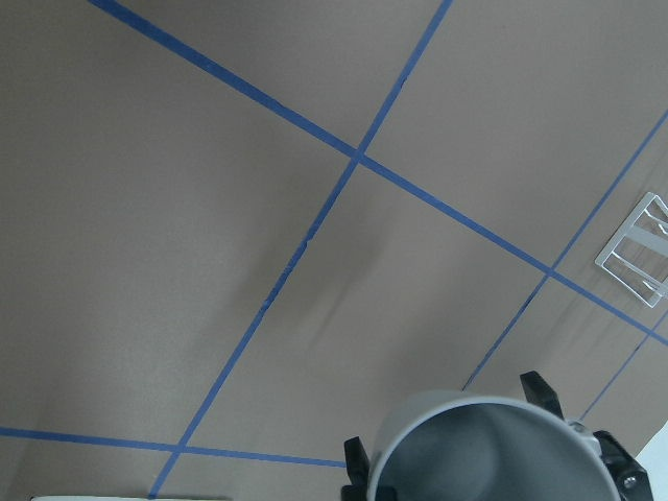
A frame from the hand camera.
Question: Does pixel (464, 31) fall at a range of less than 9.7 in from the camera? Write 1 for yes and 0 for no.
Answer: 0

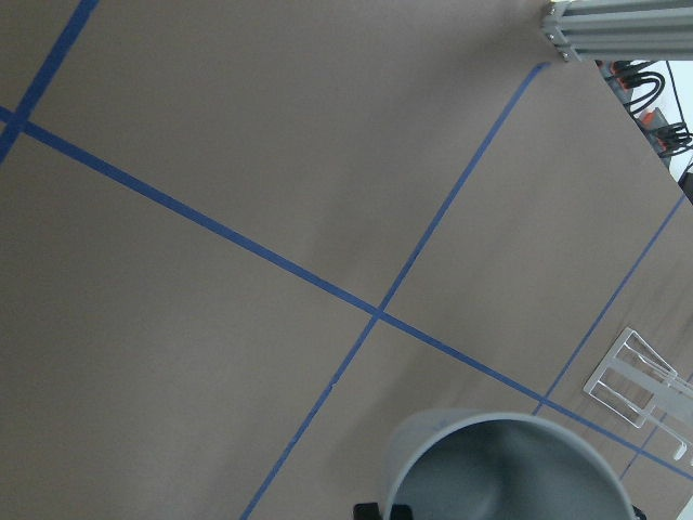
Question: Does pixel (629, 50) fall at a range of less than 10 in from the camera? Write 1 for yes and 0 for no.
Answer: 0

